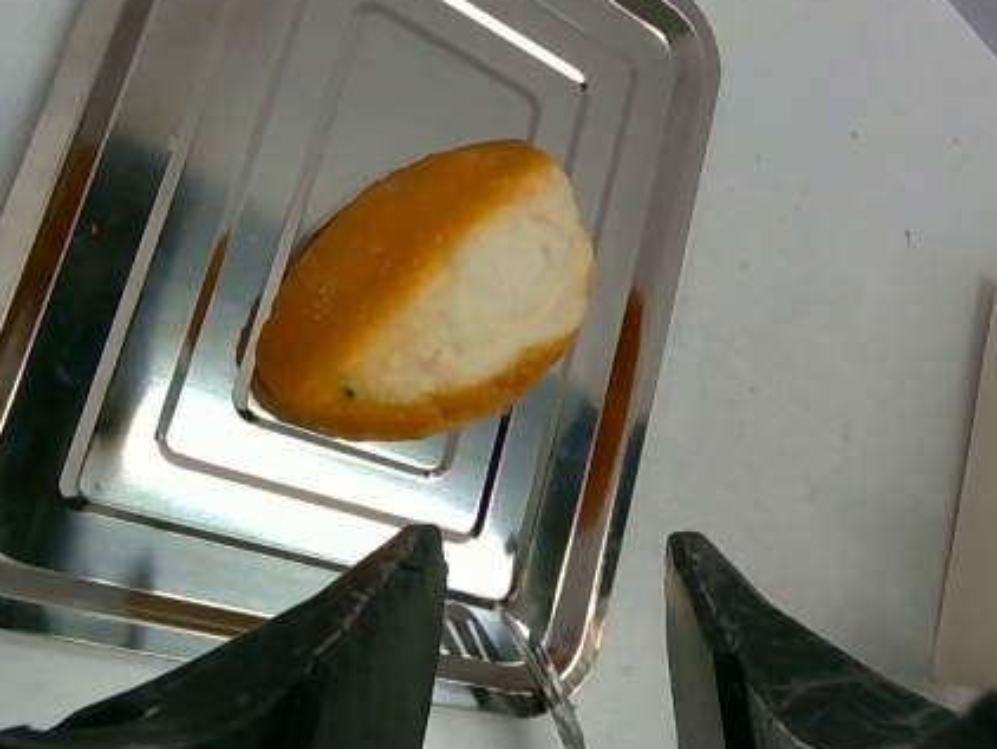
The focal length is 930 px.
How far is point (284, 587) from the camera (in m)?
0.34
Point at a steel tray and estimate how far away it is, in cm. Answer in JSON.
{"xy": [289, 34], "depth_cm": 35.4}
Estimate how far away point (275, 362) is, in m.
0.33
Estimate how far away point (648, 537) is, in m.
0.44
